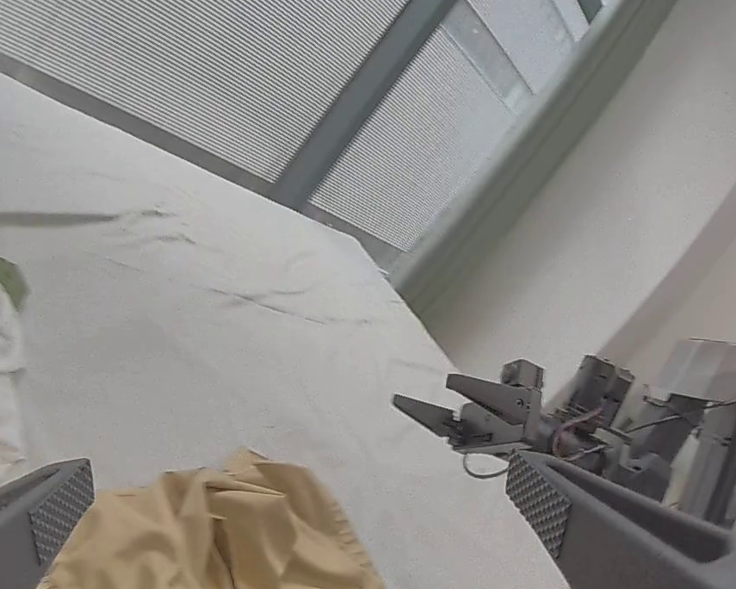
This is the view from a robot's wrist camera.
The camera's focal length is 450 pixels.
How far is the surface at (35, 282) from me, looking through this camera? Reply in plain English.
The surface at (35, 282) sits about 0.50 m away.
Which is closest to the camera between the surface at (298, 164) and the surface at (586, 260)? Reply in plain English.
That would be the surface at (298, 164).
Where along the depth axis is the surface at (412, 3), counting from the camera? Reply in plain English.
It's roughly 1.47 m from the lens.
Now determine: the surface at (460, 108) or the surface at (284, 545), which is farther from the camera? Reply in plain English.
It's the surface at (460, 108).
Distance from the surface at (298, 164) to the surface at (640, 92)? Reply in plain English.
1.79 m
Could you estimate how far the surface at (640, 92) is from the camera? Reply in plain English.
Approximately 2.00 m.
